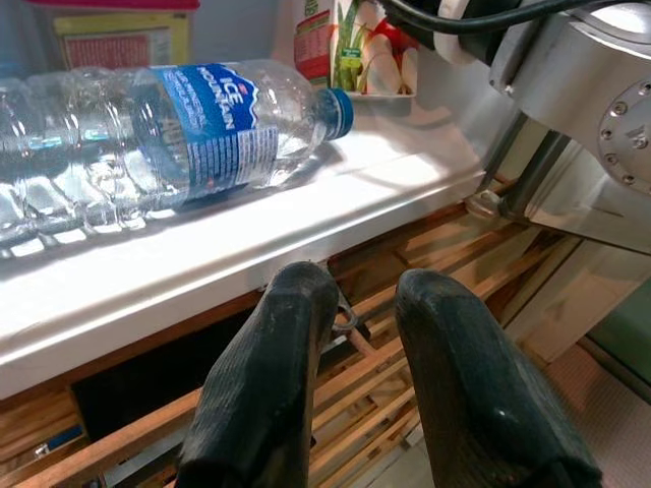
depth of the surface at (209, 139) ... 7 in
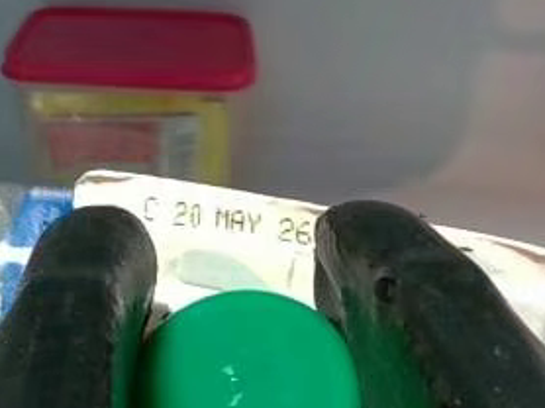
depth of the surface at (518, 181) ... 14 in
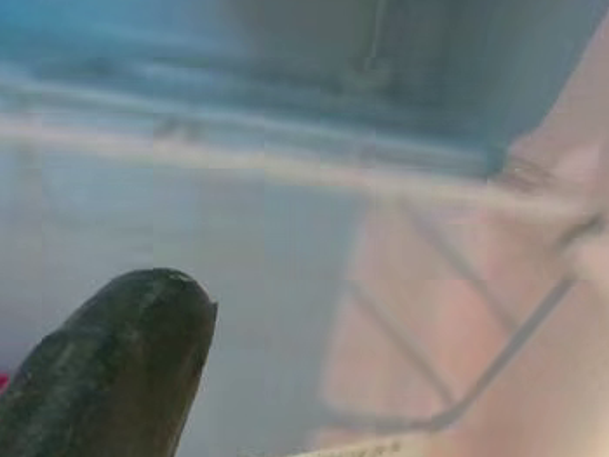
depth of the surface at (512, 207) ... 7 in
